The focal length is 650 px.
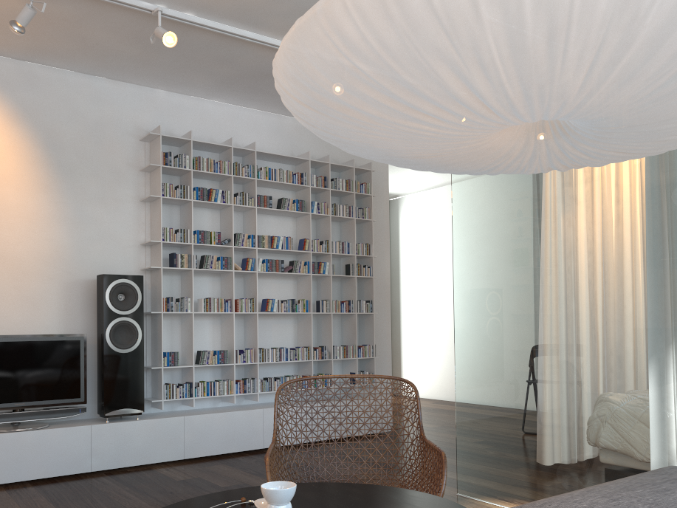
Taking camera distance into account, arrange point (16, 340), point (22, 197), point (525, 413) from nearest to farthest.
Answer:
point (525, 413) < point (16, 340) < point (22, 197)

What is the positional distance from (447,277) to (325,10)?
23.2 ft

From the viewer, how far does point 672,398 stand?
8.59 ft

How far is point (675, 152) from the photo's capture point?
270 cm

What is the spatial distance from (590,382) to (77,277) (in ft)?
11.4

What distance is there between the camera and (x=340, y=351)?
5632 millimetres

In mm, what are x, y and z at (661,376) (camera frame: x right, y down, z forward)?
(1342, 510, 2665)

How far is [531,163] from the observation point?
6.78ft

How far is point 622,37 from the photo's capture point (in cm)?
130

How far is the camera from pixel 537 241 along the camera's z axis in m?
3.23

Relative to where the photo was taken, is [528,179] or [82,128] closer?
[528,179]

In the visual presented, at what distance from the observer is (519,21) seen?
4.19 ft

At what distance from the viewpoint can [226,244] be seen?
5.21 metres

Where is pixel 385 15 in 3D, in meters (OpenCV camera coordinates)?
(0.09, -0.48, 1.35)

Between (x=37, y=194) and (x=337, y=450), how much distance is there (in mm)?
2829

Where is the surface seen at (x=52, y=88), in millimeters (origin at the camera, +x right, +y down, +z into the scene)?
(-1989, -1141, 4693)

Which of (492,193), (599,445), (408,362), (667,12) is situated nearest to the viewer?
(667,12)

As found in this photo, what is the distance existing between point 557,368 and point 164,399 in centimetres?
286

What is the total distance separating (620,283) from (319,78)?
187 cm

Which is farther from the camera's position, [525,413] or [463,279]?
[463,279]

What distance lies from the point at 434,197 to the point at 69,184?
199 inches

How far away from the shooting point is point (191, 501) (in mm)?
1731
